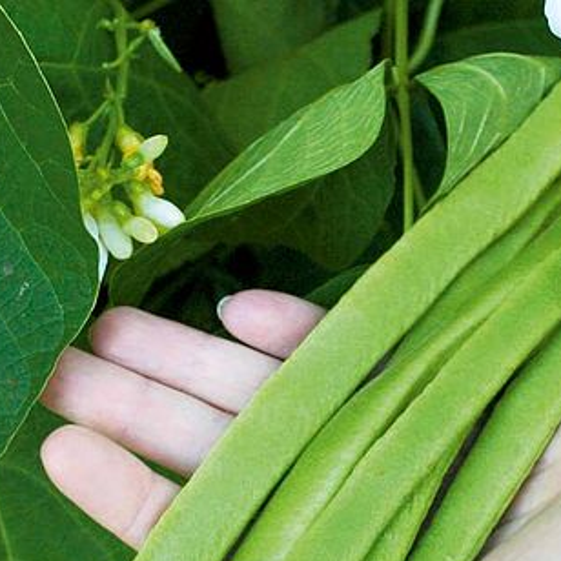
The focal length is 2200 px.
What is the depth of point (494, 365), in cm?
55.7
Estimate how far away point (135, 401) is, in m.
0.607
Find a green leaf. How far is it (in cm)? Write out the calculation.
Position in the image: (268, 175)
Edge pixels: (112, 292), (381, 91)
Size in pixels = √((381 − 112)² + (292 − 91)²) = 336 px
Actual size ≈ 9.0 cm
Depth = focal length × actual size ÷ size in pixels = 2200 × 9.0 ÷ 336 = 58.9 cm
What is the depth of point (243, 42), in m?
0.693
